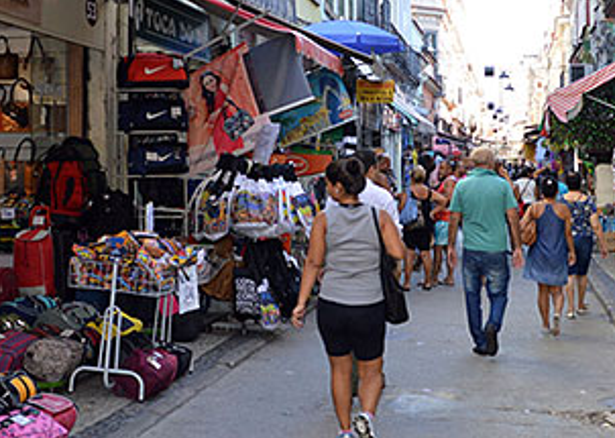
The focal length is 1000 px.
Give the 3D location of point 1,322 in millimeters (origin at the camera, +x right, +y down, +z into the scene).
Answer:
(-2253, 761, 7620)

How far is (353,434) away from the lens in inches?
240

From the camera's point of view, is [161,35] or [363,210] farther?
[161,35]

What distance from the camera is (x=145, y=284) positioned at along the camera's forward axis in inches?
309

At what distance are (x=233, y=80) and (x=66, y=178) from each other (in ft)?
6.49

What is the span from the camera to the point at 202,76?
10.6 m

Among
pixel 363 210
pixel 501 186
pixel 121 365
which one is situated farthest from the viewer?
pixel 501 186

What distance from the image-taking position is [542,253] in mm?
10113

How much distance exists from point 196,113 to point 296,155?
3.41 m

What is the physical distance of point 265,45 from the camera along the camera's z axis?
10835mm

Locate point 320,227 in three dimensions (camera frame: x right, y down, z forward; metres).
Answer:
(0.08, 0.05, 6.10)

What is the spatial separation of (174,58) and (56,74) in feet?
4.03

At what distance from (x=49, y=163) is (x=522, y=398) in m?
5.03

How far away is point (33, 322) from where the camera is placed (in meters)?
7.87

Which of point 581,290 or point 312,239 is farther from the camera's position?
point 581,290

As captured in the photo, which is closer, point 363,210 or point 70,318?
point 363,210

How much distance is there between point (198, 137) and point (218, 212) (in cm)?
120

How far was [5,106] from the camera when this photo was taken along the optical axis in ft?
34.3

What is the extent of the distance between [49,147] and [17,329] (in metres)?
3.57

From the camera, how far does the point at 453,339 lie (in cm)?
1002

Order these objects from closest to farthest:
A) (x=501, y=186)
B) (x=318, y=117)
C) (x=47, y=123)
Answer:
(x=501, y=186) → (x=47, y=123) → (x=318, y=117)

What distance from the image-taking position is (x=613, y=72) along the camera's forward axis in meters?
18.4

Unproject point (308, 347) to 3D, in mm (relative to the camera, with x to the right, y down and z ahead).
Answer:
(18, 1224, 9664)
